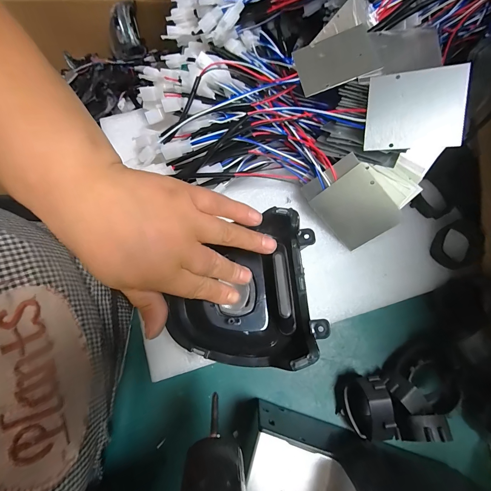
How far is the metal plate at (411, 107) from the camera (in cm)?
23.0
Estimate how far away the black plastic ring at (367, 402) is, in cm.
24.4
